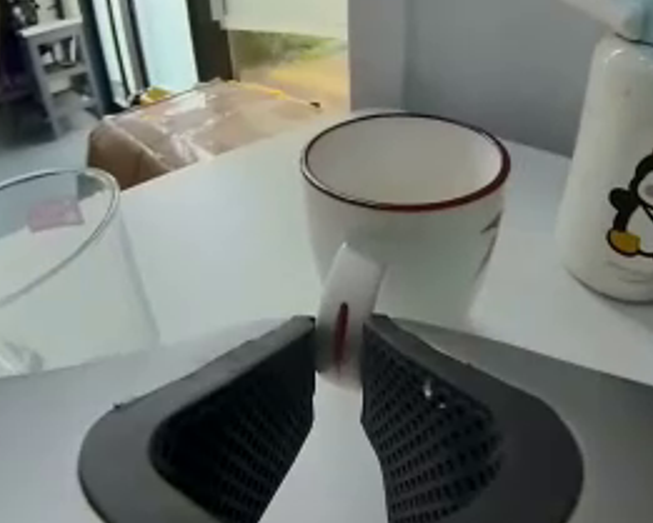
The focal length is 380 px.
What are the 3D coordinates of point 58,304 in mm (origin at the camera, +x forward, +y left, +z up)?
(129, 98, -21)

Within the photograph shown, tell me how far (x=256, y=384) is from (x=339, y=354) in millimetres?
32

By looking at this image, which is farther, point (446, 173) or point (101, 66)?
point (101, 66)

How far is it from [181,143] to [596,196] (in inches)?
19.58

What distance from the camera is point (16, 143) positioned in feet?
7.144

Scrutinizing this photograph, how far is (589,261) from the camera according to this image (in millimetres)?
182

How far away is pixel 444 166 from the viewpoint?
0.448 ft

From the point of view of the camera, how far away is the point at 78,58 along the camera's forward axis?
2.117 m

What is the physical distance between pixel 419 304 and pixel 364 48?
0.430 meters

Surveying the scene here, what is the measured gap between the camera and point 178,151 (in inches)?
18.91

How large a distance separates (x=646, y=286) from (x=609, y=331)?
3.0cm

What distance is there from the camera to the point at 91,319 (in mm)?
141

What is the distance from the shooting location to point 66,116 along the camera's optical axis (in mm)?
2421

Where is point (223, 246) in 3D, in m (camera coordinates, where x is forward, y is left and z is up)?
(0.256, 0.069, 0.008)

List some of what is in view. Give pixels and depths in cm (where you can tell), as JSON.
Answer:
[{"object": "mug", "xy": [404, 191], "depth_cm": 14.4}, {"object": "glass cup", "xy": [11, 253]}]

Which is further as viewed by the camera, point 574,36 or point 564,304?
point 574,36

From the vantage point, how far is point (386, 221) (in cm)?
11.4

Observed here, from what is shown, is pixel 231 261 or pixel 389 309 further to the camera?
pixel 231 261
